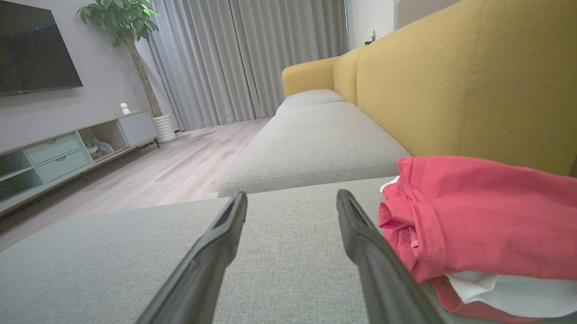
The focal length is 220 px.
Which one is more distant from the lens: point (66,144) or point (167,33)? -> Probably point (167,33).
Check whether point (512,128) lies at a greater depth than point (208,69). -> no
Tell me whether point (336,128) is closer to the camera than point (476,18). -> no
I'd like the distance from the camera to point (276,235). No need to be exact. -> That's 29 centimeters.
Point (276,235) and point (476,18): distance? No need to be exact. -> Straight line: 56 centimeters.
